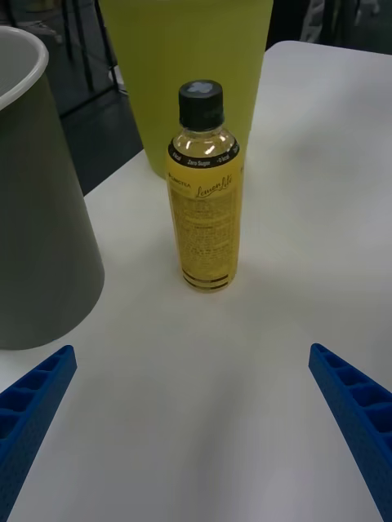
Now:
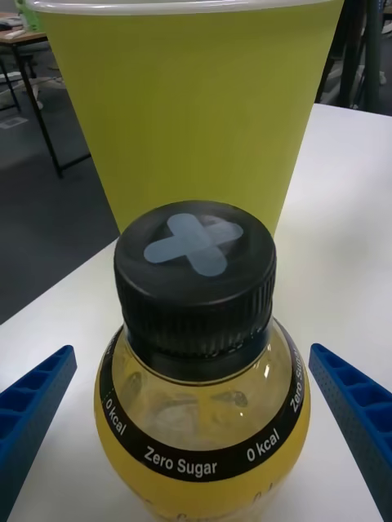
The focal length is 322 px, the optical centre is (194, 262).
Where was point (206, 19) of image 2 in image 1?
[197, 0]
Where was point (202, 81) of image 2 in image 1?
[195, 33]
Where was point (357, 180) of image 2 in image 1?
[316, 104]
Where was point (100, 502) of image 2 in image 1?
[151, 279]
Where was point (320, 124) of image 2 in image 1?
[293, 59]
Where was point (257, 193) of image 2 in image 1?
[232, 104]
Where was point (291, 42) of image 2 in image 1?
[244, 7]
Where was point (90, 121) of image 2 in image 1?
[127, 60]
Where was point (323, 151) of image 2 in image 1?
[293, 82]
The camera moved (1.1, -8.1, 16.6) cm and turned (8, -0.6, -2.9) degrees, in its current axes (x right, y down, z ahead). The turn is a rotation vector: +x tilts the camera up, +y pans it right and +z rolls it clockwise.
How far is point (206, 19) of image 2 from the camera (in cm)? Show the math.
Same point in image 1: (197, 0)
Lens distortion: too large to triangulate
Estimated depth ≈ 14.3 cm
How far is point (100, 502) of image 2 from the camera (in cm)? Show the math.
Same point in image 1: (151, 279)
Lens distortion: small
Corrected for the turn = (151, 279) rotated by (-8, 0.6, 2.9) degrees = (152, 322)
Disparity in y = 322 − 502 = -180 px
Pixels from centre = 322 − 262 = 60 px
Depth = (focal length × move down − pixels from centre × move ahead) ÷ disparity = (322 × (-8.1) − 60 × 16.6) ÷ (-180) = (-2608.2 − 996) ÷ (-180) = -3604.2 ÷ (-180) = 20.0 cm
